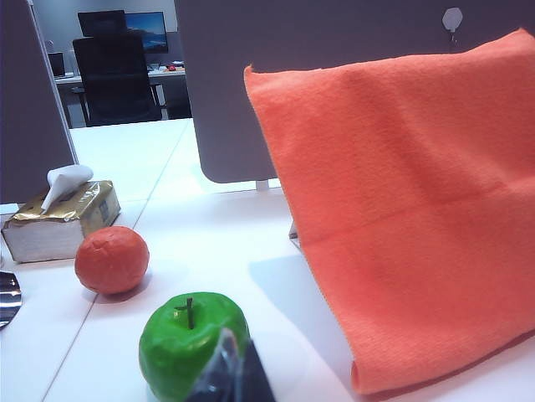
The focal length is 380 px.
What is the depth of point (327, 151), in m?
0.29
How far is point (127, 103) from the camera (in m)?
2.98
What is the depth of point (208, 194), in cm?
66.9
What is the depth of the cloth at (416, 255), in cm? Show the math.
True size ≈ 24.4 cm
Edge pixels: (389, 59), (434, 378)
Apparent size = √((434 − 389)² + (378 − 59)²) = 322 px
Depth = focal length × true size ÷ apparent size = 380 × 24.4 ÷ 322 = 28.8 cm
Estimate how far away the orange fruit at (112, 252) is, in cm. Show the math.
True size ≈ 7.2 cm
Edge pixels: (112, 226), (112, 295)
Apparent size = 295 − 226 = 69 px
Depth = focal length × true size ÷ apparent size = 380 × 7.2 ÷ 69 = 39.7 cm
